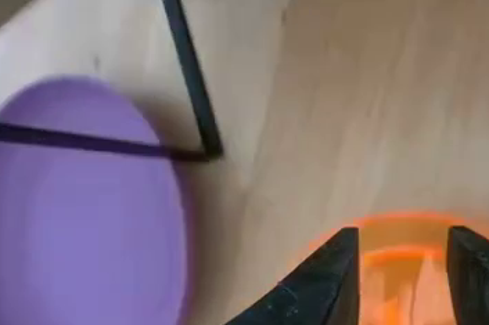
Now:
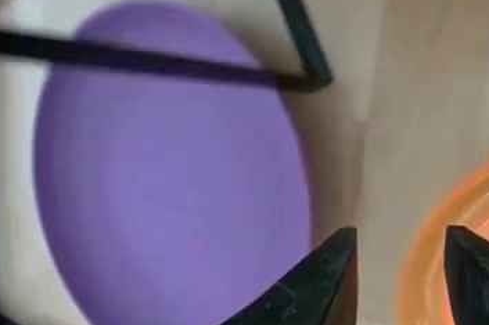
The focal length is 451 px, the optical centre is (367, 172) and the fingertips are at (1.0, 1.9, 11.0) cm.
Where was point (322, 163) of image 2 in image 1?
[208, 228]
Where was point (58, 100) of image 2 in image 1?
out of view
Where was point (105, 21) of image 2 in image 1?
[34, 95]
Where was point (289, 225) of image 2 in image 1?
[168, 292]
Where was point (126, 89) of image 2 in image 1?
[47, 161]
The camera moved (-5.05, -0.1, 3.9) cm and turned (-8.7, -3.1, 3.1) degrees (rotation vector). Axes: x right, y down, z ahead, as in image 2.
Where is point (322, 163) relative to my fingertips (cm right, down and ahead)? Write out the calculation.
In image 1: (208, 228)
Lens distortion: small
Corrected for the turn = (208, 228) rotated by (8.7, 3.1, -3.1) degrees = (238, 167)
Disparity in x = 238 − 322 = -84 px
Pixels from centre = 238 − 367 = -129 px
Depth = (focal length × move right − pixels from centre × move ahead) ÷ disparity = (451 × (-5.05) − (-129) × 3.9) ÷ (-84) = (-2277.55 − (-503.1)) ÷ (-84) = -1774.45 ÷ (-84) = 21.1 cm
Right of the camera = (x − centre x) × depth ÷ focal length = (322 − 367) × 21.1 ÷ 451 = -2.1 cm
Down from the camera = (y − centre y) × depth ÷ focal length = (163 − 172) × 21.1 ÷ 451 = -0.4 cm
From the fingertips = (right, down, depth) − fingertips = (-2.1, -0.4, 21.1) − (1.0, 1.9, 11.0) = (-3.1, -2.3, 10.1) cm
Between the fingers? no
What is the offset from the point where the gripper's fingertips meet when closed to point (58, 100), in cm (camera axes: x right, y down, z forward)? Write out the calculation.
In image 1: out of view, so can't triangulate
Estimated depth ≈ 27.6 cm
Right of the camera ≈ -19.2 cm
Down from the camera ≈ -4.5 cm
From the fingertips = (right, down, depth) − fingertips = (-19.2, -4.5, 27.6) − (1.0, 1.9, 11.0) = (-20.2, -6.4, 16.6) cm
Between the fingers? no
